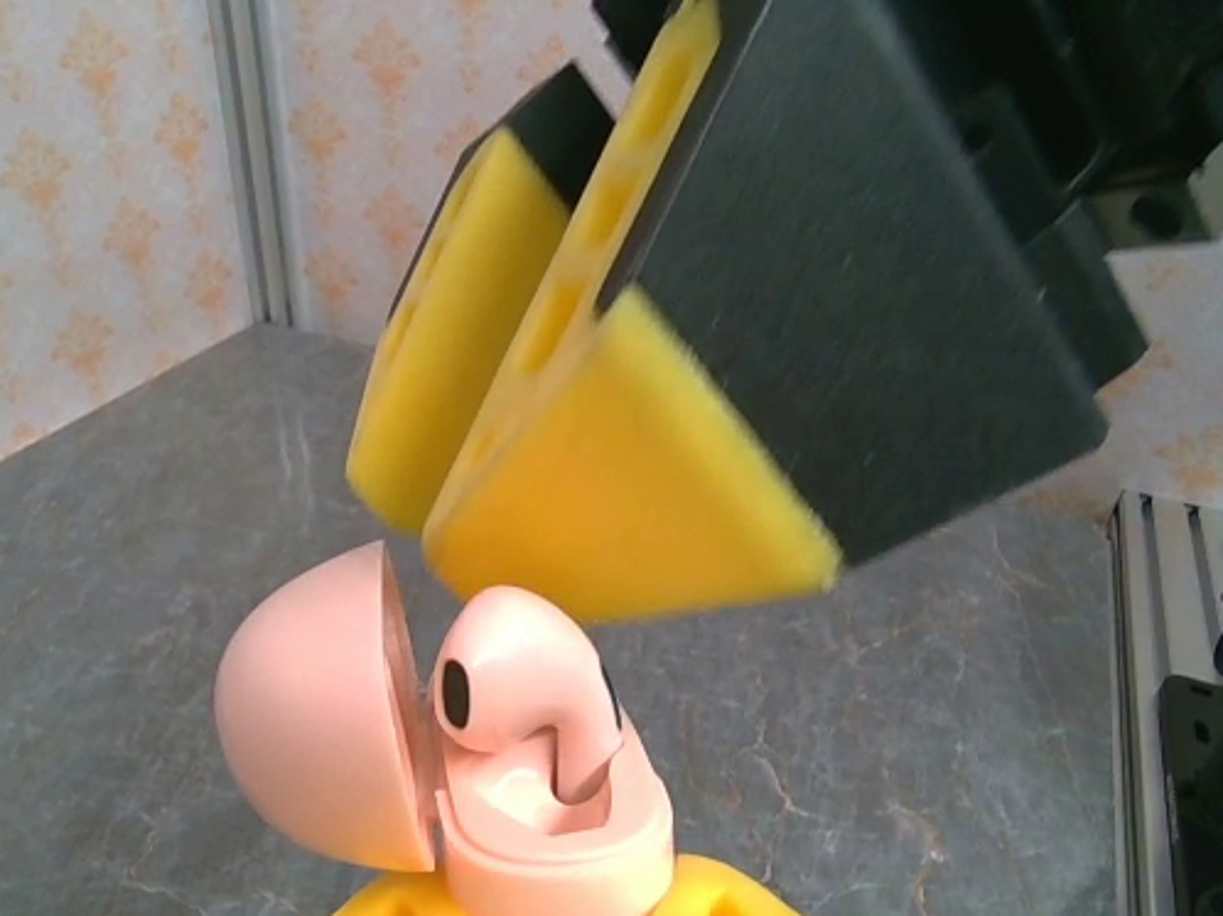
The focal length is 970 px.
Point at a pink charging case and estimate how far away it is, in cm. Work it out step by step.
Position in the image: (347, 762)
Opposite edges: (395, 867), (592, 652)
Size in the image = sqrt((592 - 395)**2 + (867 - 652)**2) = 292 px
Physical size ~ 2.6 cm
Depth = focal length * physical size / size in the image = 970 * 2.6 / 292 = 8.6 cm
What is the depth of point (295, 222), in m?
0.85
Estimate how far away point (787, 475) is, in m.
0.09
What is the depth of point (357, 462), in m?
0.15
